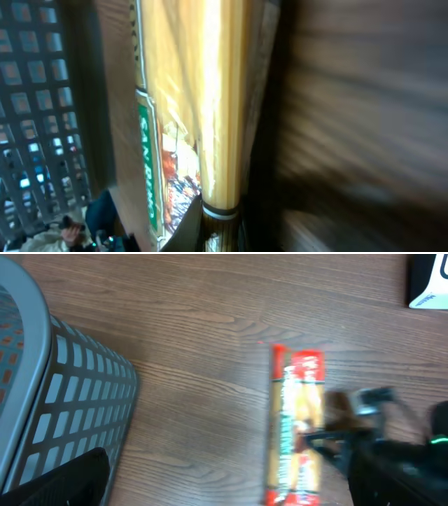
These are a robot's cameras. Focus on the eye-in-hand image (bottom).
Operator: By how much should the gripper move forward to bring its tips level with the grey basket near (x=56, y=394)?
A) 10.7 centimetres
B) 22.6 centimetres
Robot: A
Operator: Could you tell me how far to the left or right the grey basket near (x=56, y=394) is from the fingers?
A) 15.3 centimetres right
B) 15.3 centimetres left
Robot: B
